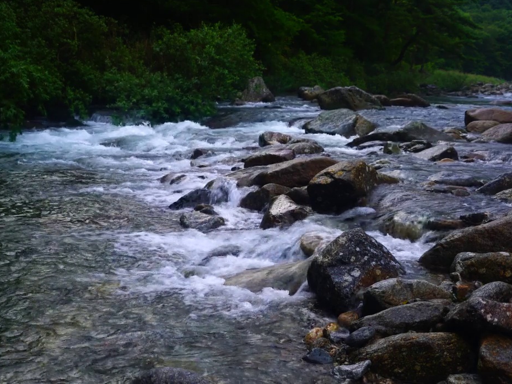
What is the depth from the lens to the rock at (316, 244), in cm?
602.0
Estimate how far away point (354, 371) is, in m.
3.72
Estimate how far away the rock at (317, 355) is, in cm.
392.2
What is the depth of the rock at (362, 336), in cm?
403.5
